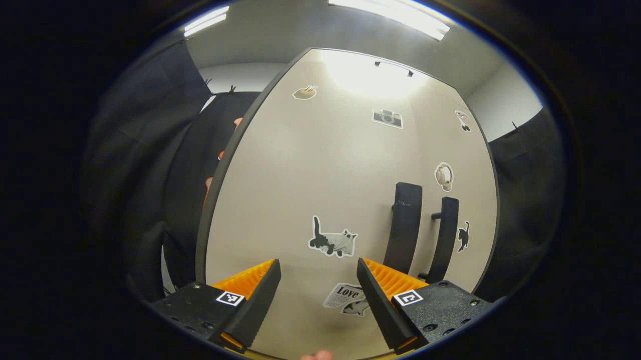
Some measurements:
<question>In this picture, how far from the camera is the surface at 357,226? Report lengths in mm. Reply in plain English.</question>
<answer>The camera is separated from the surface at 357,226 by 173 mm.</answer>
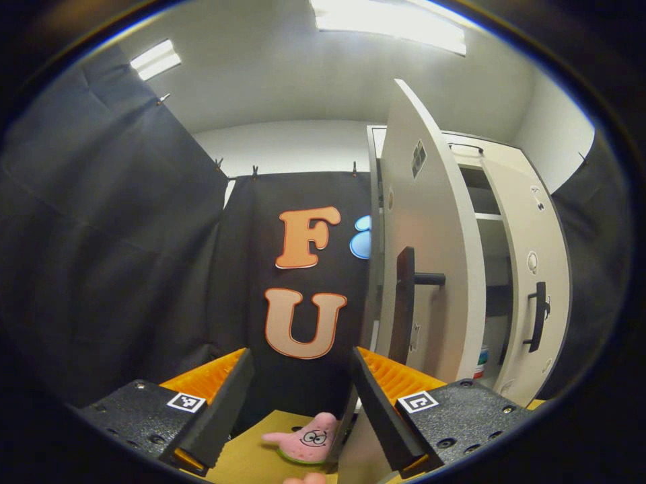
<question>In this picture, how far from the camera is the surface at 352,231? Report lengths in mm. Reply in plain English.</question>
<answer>The camera is separated from the surface at 352,231 by 1045 mm.</answer>
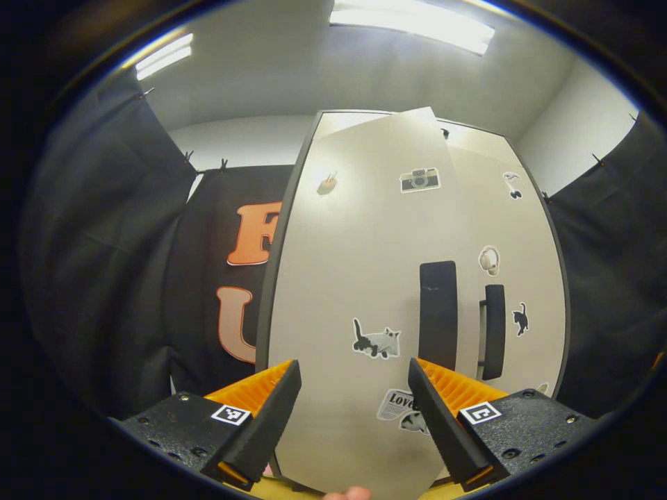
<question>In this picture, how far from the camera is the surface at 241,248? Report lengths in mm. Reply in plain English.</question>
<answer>The camera is separated from the surface at 241,248 by 973 mm.</answer>
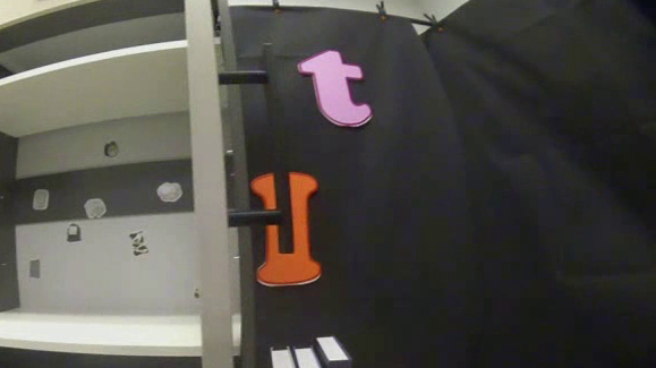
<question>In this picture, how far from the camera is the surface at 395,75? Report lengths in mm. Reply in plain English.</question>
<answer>The camera is separated from the surface at 395,75 by 1141 mm.</answer>
